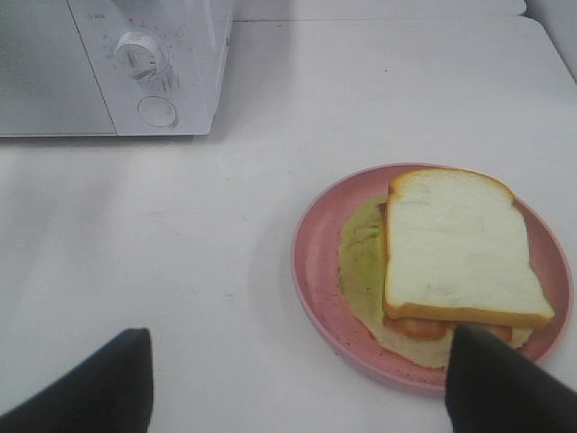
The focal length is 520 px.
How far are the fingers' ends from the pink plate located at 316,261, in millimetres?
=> 311 millimetres
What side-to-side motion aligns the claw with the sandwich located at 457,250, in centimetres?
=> right: 11.9 centimetres
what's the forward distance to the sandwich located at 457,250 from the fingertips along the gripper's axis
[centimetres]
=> 24.5 centimetres
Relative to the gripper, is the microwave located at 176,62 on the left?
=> yes
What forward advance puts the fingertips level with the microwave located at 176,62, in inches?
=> 14.9 inches
